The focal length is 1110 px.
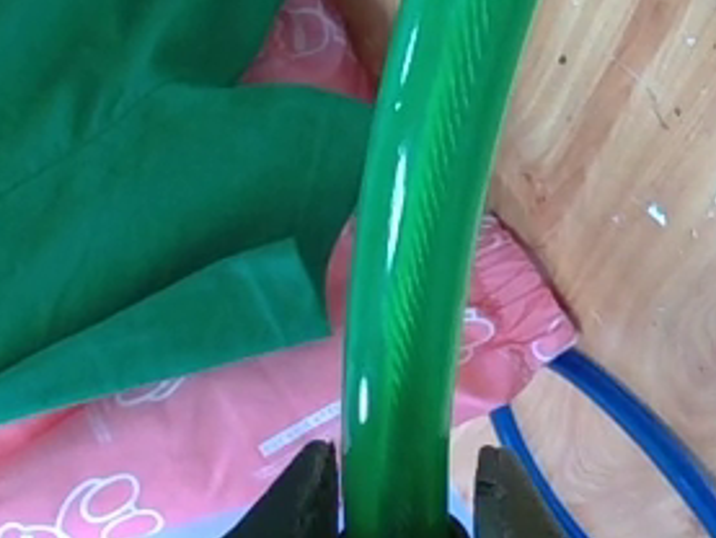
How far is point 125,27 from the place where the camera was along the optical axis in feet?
1.540

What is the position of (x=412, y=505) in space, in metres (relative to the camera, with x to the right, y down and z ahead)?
(0.006, 0.025, 0.116)

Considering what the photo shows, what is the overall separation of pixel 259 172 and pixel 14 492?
0.555ft

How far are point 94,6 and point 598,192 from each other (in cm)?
21.6

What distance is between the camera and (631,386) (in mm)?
481

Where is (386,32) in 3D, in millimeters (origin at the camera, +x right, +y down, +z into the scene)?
(15, -110, 528)

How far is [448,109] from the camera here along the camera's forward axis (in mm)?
102

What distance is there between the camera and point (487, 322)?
0.495 metres

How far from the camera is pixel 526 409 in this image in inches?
24.22

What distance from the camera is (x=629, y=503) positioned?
552 millimetres

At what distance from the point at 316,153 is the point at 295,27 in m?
0.107

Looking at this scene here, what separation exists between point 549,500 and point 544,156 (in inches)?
10.81

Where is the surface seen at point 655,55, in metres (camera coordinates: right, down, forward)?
(0.096, -0.068, 0.352)

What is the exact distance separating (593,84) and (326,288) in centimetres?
15.0

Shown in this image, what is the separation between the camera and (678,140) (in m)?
0.364

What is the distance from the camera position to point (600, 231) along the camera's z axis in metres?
0.440

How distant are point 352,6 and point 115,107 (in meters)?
0.143

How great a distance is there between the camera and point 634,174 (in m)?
0.398
